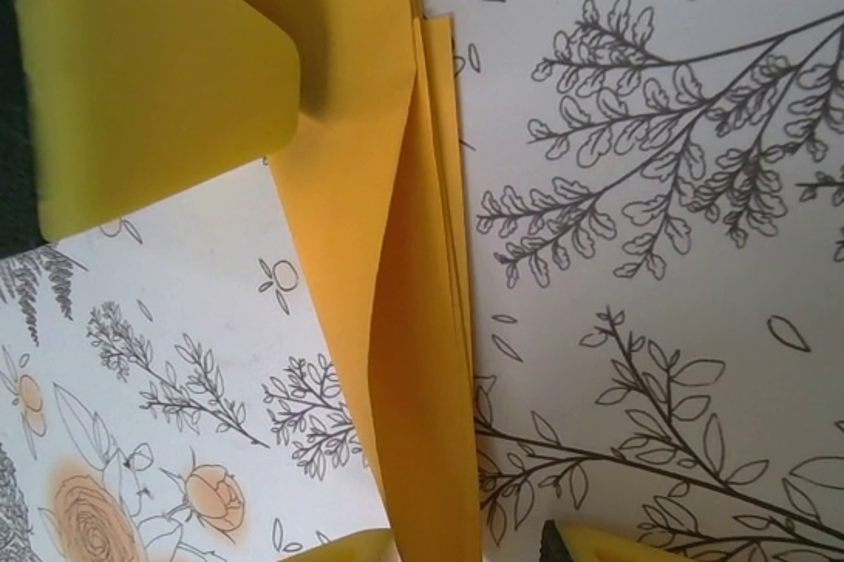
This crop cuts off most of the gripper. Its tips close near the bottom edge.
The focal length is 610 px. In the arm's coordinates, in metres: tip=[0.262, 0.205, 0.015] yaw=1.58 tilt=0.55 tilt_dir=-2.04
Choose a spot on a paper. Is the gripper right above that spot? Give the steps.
Paper: at (418, 371)
Spot straight below the gripper: (483, 545)
Error right in the image ≈ -0.011 m
Error up in the image ≈ 0.027 m
Image right, in the arm's axes = (cos(yaw), sin(yaw)) = (cos(1.58), sin(1.58)) = (-0.009, 1.000)
Image up, in the arm's axes = (-sin(yaw), cos(yaw)) = (-1.000, -0.009)
Move = error right * image right + error up * image up = -0.011 * (-0.009, 1.000) + 0.027 * (-1.000, -0.009) = (-0.027, -0.011) m
New position = tip + move = (0.262, 0.205) + (-0.027, -0.011) = (0.235, 0.194) m
Distance to move = sqrt((-0.027)^2 + (-0.011)^2) = 0.029 m
Lined up (within 0.02 m)? 0.029 >= 0.02, so no
